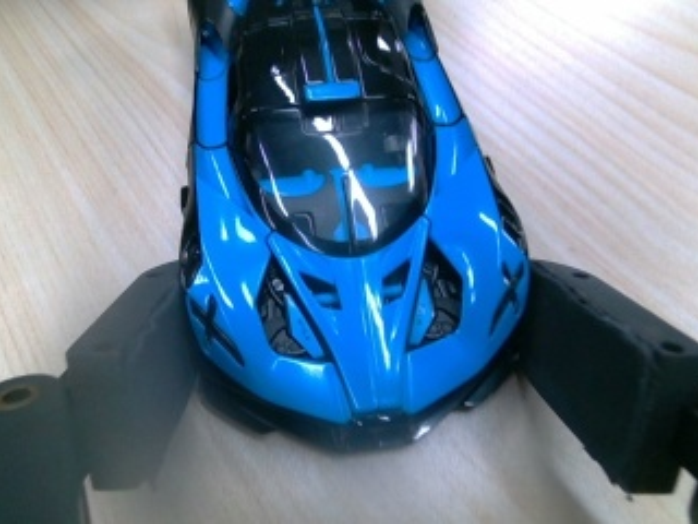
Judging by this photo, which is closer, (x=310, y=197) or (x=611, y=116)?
(x=310, y=197)

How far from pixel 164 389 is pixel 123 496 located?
0.033 metres

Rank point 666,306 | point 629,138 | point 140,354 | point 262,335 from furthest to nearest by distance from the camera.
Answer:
point 629,138, point 666,306, point 262,335, point 140,354

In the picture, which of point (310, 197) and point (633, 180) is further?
point (633, 180)

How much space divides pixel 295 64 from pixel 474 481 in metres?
0.088

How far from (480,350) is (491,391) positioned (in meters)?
0.017

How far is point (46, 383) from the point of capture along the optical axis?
0.190 feet

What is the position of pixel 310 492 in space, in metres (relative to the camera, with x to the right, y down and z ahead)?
(-0.007, 0.044, 0.091)

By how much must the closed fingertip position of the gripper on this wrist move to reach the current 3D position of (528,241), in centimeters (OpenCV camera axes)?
(4.4, -1.2, 0.9)

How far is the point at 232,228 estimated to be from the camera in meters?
0.089

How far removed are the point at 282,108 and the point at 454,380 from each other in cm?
6.2

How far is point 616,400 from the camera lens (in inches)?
2.65

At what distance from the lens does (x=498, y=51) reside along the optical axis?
159 millimetres

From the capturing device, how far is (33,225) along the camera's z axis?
0.117 meters

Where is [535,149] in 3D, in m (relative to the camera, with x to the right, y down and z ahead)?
(0.053, -0.032, 0.137)

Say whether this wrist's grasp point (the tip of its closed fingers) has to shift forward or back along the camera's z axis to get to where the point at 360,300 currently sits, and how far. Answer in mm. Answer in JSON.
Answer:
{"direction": "back", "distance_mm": 26}

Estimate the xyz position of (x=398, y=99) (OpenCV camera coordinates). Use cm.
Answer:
(1.0, -3.4, 9.9)

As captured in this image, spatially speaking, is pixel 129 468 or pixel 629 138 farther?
pixel 629 138

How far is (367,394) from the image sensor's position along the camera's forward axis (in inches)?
3.23

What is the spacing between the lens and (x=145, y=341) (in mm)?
64

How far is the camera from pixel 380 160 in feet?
0.322

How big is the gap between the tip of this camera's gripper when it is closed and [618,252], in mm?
66

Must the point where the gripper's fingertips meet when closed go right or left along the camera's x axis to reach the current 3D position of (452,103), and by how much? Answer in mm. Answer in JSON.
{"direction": "right", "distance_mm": 20}

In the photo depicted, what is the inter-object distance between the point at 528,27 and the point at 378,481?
0.153 metres

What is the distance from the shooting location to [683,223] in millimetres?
127

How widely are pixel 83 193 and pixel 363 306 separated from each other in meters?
0.087

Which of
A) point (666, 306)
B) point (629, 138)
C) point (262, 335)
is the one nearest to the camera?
point (262, 335)
